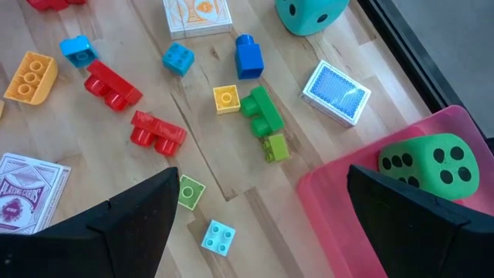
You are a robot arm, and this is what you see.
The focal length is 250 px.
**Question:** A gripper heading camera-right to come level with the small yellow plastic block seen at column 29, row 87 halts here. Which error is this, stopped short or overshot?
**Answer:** overshot

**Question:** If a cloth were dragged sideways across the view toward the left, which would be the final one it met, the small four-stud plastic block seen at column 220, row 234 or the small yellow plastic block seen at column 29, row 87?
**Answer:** the small yellow plastic block

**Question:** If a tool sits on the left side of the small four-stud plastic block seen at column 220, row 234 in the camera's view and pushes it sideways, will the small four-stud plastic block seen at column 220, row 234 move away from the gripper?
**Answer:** no

